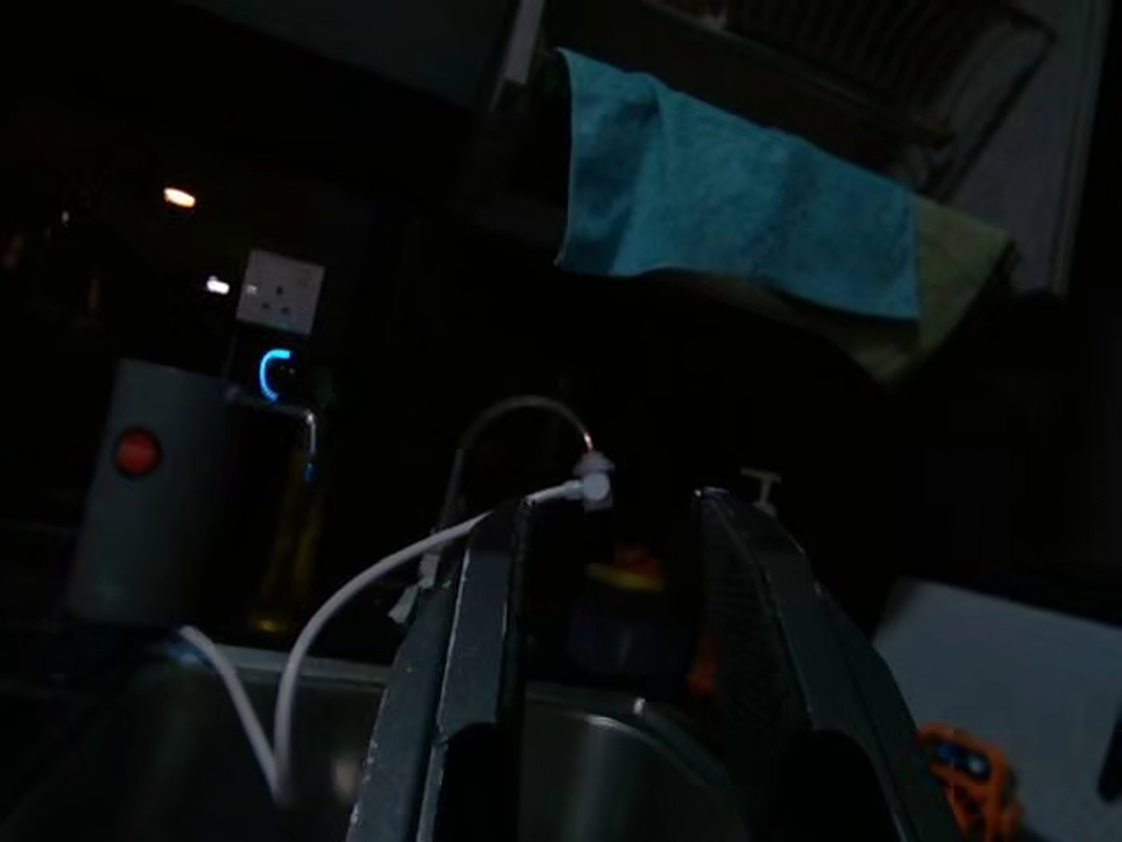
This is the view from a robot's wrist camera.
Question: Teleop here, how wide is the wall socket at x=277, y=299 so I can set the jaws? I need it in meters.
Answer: 0.077

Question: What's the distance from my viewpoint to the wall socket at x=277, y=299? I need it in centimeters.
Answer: 75.6

